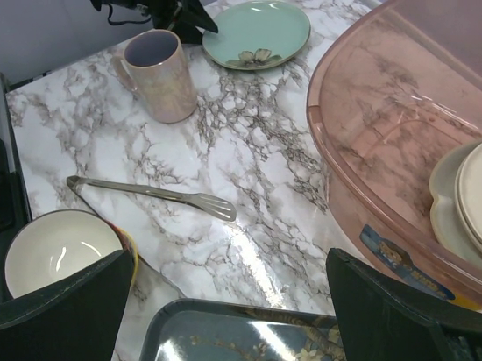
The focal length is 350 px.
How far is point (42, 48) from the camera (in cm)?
69.6
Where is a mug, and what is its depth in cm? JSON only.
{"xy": [158, 76], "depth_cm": 48.9}
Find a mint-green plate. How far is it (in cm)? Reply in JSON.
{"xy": [263, 34], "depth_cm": 64.6}
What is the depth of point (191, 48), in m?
0.669
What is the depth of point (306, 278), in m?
0.424
